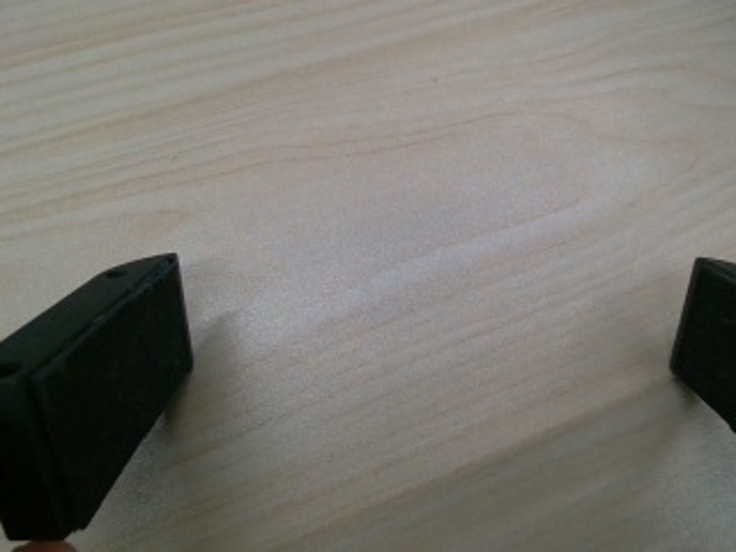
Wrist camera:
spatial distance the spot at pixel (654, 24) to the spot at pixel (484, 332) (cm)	10.2
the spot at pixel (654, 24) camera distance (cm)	13.1
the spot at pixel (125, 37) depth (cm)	13.6
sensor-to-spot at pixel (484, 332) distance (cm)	9.9
